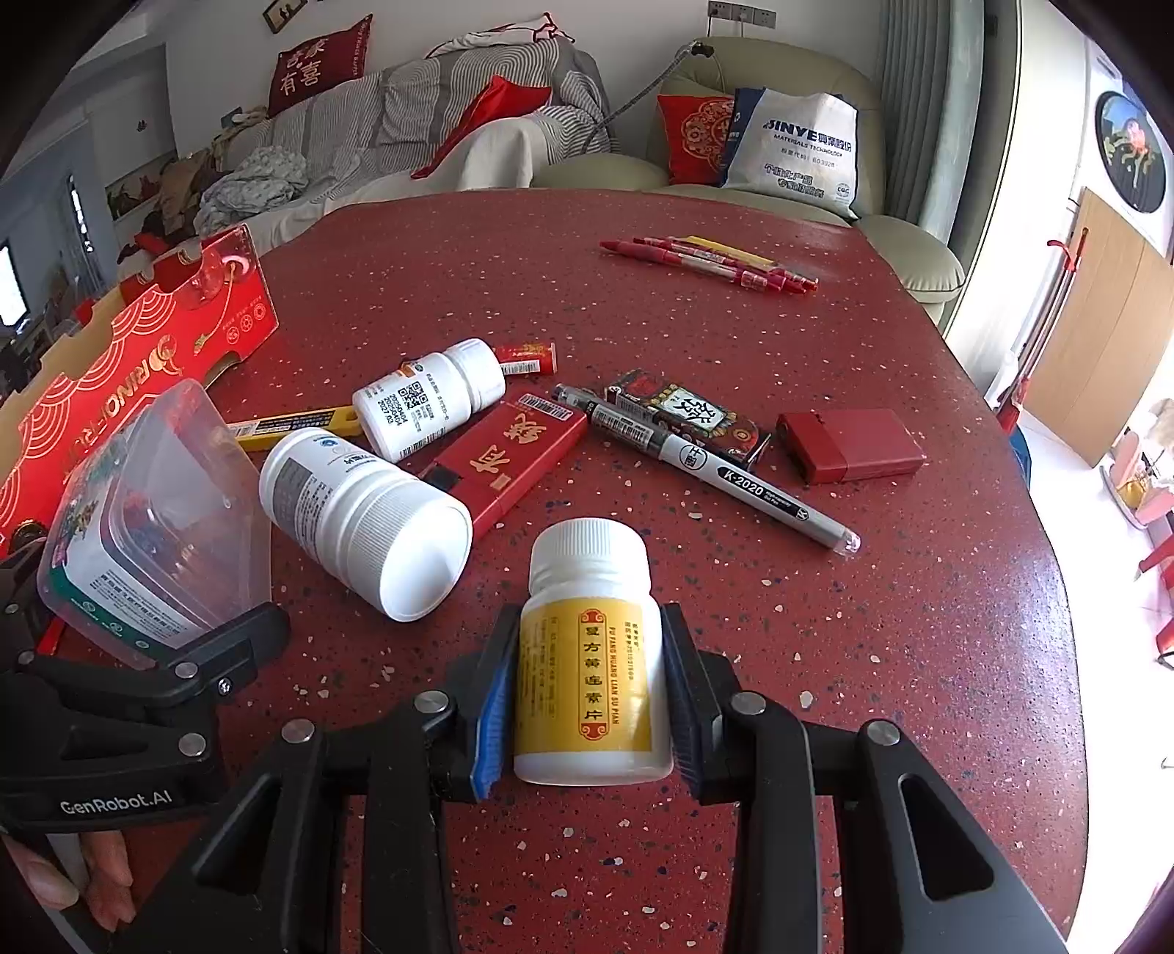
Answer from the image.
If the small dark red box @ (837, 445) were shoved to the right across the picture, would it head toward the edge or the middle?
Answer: The edge.
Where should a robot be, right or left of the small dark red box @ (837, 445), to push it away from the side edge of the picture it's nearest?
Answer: Right.
